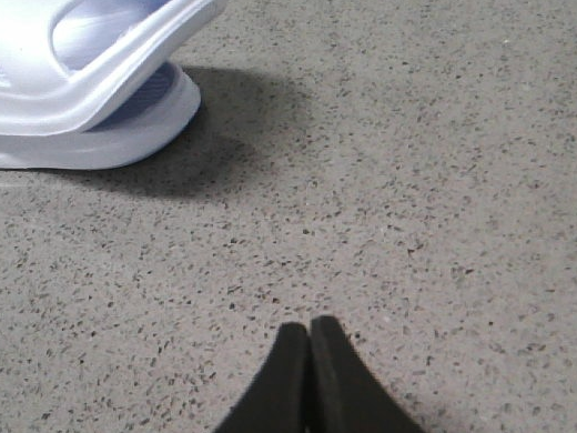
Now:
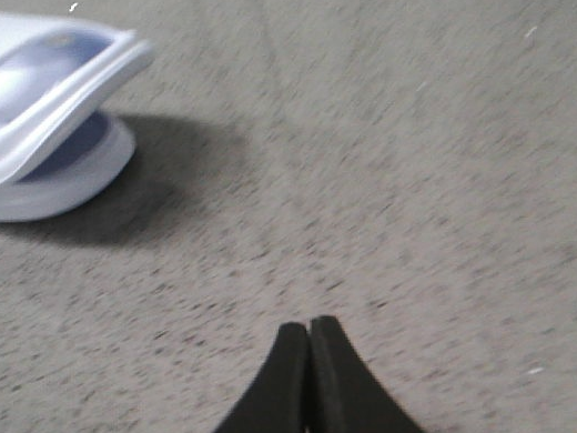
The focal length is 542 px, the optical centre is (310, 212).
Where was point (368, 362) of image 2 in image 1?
[457, 329]
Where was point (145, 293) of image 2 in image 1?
[217, 247]
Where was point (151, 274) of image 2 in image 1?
[222, 228]
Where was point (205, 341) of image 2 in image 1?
[280, 298]
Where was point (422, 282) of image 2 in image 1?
[514, 248]
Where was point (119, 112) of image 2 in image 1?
[184, 64]
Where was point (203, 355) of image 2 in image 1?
[279, 312]
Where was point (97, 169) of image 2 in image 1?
[167, 119]
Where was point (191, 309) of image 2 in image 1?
[264, 265]
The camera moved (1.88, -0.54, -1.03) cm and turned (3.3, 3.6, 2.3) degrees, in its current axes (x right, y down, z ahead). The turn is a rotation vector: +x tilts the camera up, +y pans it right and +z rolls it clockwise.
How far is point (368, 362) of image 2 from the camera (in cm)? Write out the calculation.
In image 1: (457, 329)
Lens distortion: small
Corrected for the turn = (457, 329) rotated by (-3.3, -3.6, -2.3) degrees = (428, 355)
Shift in x = 428 − 368 = 60 px
Pixels from centre = 428 − 310 = 118 px
Depth = (focal length × move right − pixels from centre × move ahead) / shift = (542 × 1.88 − 118 × (-1.03)) / 60 = (1018.96 − (-121.54)) / 60 = 1140.5 / 60 = 19.0 cm
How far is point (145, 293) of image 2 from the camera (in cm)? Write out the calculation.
In image 1: (217, 247)
Lens distortion: small
Corrected for the turn = (217, 247) rotated by (-3.3, -3.6, -2.3) degrees = (183, 284)
Shift in x = 183 − 145 = 38 px
Pixels from centre = 183 − 310 = -127 px
Depth = (focal length × move right − pixels from centre × move ahead) / shift = (542 × 1.88 − (-127) × (-1.03)) / 38 = (1018.96 − 130.81) / 38 = 888.15 / 38 = 23.4 cm
